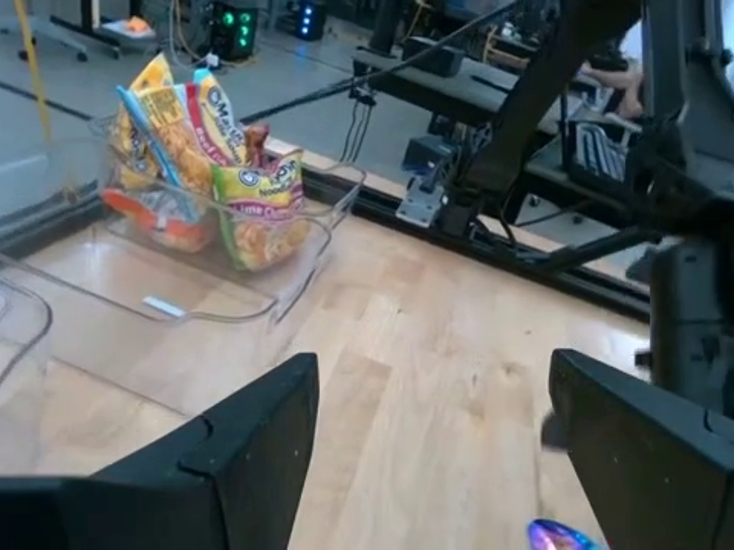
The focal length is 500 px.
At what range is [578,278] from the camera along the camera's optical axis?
0.711 metres

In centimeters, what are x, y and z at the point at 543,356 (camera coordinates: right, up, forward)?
(19.5, -9.1, 54.0)

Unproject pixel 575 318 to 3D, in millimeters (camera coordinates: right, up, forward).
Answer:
(270, -56, 629)

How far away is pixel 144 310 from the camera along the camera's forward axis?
17.23 inches

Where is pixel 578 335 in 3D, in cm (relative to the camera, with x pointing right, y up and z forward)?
(26.0, -7.4, 59.8)

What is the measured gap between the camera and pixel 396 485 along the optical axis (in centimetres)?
35.4

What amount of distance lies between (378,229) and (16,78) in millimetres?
3227

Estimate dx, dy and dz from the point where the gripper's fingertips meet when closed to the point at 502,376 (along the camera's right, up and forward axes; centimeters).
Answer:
(12.2, -8.2, 38.3)

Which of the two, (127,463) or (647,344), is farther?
(647,344)

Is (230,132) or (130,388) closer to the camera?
(130,388)

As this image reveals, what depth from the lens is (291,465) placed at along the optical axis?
0.285 feet

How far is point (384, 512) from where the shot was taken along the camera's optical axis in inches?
13.14

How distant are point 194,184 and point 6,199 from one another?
148 millimetres

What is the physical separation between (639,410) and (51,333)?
1.400 ft

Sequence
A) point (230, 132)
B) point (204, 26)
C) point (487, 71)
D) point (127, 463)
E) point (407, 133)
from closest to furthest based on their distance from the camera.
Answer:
point (127, 463) → point (230, 132) → point (487, 71) → point (407, 133) → point (204, 26)

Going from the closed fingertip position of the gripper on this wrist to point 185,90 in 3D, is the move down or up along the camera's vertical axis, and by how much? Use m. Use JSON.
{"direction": "up", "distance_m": 0.199}

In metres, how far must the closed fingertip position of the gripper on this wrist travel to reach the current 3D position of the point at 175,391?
0.315

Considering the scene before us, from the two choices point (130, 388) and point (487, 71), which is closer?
point (130, 388)

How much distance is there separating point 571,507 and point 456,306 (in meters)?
0.255

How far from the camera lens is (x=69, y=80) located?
3.138 meters

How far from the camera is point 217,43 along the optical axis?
4.462m

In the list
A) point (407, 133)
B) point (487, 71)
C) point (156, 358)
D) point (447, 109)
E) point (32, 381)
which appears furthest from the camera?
point (407, 133)

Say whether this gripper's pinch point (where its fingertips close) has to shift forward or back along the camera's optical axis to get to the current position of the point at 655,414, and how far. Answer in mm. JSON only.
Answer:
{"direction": "back", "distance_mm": 38}

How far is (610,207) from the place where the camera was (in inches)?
36.00

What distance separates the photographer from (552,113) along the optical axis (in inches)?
39.22

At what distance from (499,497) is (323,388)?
16.2cm

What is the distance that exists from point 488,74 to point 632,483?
1.218m
